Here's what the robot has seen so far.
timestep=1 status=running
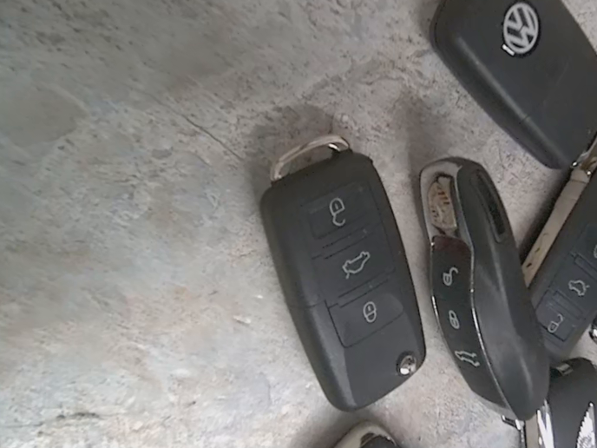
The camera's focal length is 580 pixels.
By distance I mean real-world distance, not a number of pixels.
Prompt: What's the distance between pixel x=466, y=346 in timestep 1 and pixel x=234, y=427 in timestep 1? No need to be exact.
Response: 7cm

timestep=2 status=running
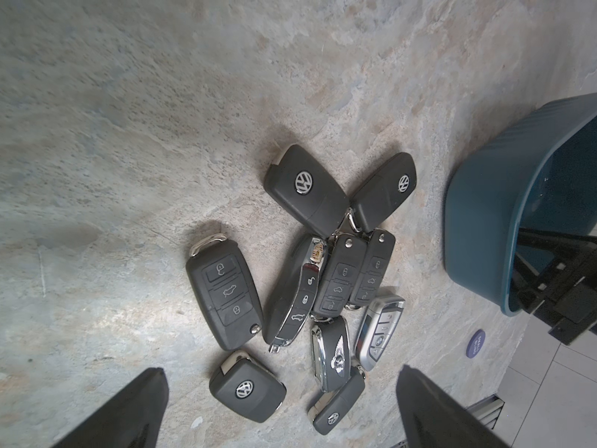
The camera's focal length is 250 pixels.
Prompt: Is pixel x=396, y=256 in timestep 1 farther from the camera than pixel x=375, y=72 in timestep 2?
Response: nope

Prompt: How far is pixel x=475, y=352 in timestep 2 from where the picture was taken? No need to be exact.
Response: 43cm

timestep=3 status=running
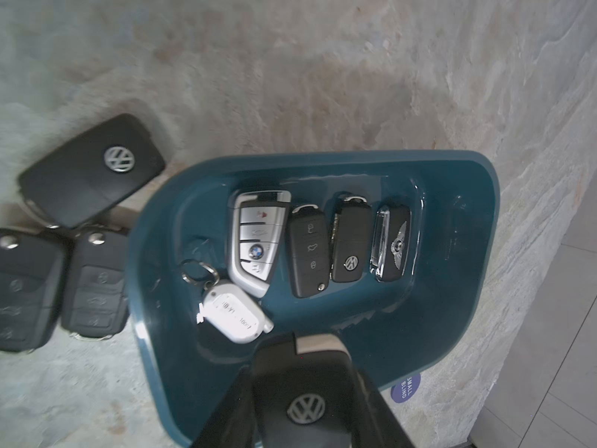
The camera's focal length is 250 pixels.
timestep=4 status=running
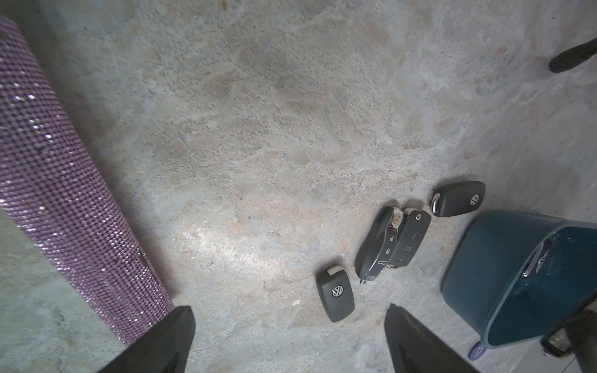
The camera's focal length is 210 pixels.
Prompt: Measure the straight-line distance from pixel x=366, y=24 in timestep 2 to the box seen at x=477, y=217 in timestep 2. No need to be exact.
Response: 18cm

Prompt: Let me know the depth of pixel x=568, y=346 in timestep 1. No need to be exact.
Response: 18cm

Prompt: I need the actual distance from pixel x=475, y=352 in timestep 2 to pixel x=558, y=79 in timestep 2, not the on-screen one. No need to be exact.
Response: 37cm

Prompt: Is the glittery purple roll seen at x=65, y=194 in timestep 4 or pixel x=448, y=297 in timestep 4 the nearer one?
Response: the glittery purple roll seen at x=65, y=194 in timestep 4

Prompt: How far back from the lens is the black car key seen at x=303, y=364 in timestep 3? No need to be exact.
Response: 7cm

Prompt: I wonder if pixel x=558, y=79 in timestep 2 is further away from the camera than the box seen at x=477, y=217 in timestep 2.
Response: yep

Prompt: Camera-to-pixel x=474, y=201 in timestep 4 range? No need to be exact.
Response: 23cm

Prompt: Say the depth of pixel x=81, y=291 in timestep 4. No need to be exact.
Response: 12cm

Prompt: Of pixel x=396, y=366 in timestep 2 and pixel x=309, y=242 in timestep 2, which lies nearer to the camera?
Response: pixel x=309, y=242 in timestep 2

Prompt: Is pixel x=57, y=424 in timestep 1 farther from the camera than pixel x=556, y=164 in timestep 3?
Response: nope

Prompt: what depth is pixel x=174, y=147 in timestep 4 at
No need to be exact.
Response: 14cm

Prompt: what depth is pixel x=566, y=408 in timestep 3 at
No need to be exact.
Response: 40cm

